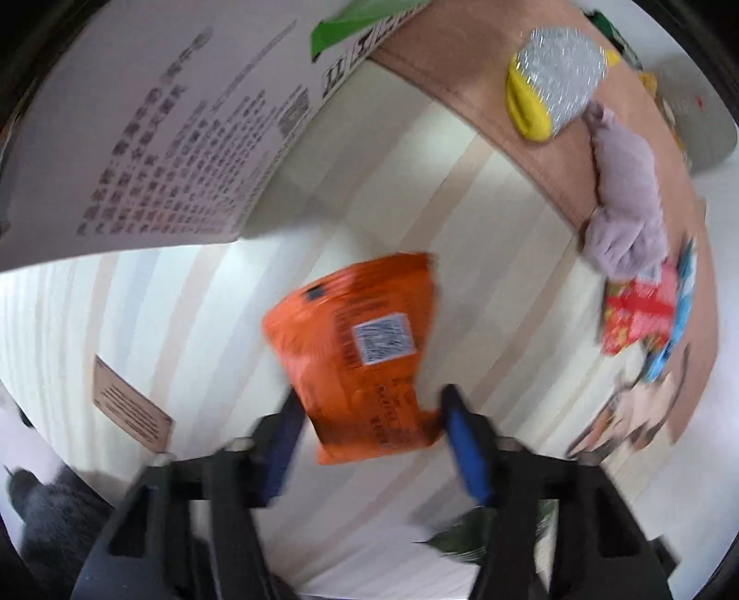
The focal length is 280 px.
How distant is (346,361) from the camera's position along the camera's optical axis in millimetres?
86

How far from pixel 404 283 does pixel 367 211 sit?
5.0cm

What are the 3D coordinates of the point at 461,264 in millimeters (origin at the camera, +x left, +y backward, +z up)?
(-44, -129, 24)

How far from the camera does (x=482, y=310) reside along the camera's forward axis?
13.8 cm

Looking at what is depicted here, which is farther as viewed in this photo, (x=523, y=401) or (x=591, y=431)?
(x=591, y=431)

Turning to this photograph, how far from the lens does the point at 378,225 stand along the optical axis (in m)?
0.119

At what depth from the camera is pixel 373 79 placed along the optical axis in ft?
0.317

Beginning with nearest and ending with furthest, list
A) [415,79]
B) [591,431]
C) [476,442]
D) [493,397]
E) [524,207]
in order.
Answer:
[476,442], [415,79], [524,207], [493,397], [591,431]

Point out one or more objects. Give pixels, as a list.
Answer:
- white printed cardboard box (139, 129)
- brown mat (462, 74)
- blue packet (675, 333)
- silver-and-yellow scrubber (550, 79)
- red floral packet (638, 314)
- lilac cloth (624, 194)

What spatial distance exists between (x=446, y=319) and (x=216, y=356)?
11.6 cm

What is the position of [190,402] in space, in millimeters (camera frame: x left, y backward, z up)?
(101, -131, -49)

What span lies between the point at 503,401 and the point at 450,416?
8.9cm

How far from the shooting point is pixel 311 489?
0.521ft

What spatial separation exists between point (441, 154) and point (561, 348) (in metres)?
0.137

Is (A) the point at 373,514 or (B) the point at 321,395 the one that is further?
(A) the point at 373,514

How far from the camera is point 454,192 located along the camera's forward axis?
0.119 meters

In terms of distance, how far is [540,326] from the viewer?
0.477 ft

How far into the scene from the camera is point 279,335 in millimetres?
89
